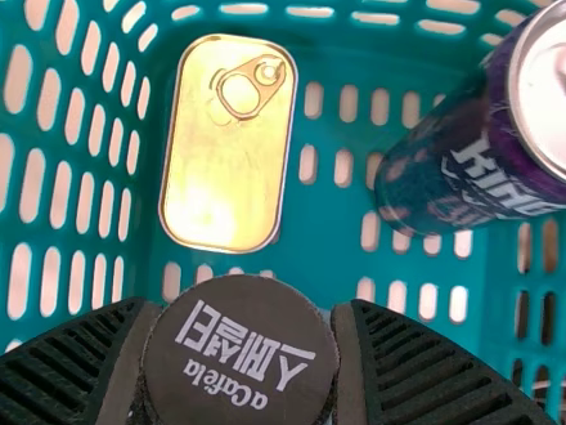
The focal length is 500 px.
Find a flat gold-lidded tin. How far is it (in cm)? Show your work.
Pixel: (229, 143)
Endpoints: (214, 252), (241, 36)
Apparent size = sqrt((241 - 214)^2 + (252 - 36)^2) = 218 px
Actual size ≈ 10.2 cm
Depth = focal length * actual size / apparent size = 500 * 10.2 / 218 = 23.4 cm
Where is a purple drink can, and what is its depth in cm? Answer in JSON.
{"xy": [481, 133], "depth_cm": 14.6}
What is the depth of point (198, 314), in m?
0.10
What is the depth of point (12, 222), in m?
0.17
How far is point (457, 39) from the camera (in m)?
0.26
